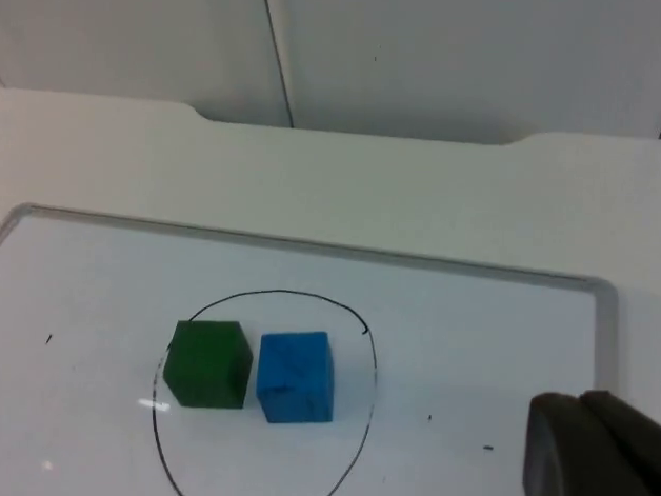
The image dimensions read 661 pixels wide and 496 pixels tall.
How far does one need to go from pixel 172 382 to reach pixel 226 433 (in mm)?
57

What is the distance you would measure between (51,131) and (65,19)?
0.128 metres

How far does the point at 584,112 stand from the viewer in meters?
0.650

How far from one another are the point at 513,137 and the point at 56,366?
1.652ft

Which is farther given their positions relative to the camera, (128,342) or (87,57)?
(87,57)

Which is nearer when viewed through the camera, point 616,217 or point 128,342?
point 128,342

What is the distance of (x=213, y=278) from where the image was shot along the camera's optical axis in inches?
22.77

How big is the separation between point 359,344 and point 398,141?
264 millimetres

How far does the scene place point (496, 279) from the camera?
54.1 centimetres

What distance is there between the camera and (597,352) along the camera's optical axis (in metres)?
0.484

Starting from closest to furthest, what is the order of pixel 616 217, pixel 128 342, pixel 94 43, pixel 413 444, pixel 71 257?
1. pixel 413 444
2. pixel 128 342
3. pixel 616 217
4. pixel 71 257
5. pixel 94 43

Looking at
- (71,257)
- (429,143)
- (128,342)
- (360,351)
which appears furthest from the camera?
(429,143)

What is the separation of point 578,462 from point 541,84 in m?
0.606

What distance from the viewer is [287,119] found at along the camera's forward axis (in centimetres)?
76.5

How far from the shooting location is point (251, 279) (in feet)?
1.877

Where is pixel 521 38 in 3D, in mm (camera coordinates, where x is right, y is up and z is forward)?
(177, 195, 607)

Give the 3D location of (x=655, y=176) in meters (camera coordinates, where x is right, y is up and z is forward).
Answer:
(0.303, 0.067, 0.608)

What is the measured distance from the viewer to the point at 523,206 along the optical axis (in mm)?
600

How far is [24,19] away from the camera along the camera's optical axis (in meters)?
0.751

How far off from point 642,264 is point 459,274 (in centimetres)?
15.0

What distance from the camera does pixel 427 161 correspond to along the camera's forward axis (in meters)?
0.659

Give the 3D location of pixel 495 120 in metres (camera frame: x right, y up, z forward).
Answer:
(0.174, 0.135, 0.687)
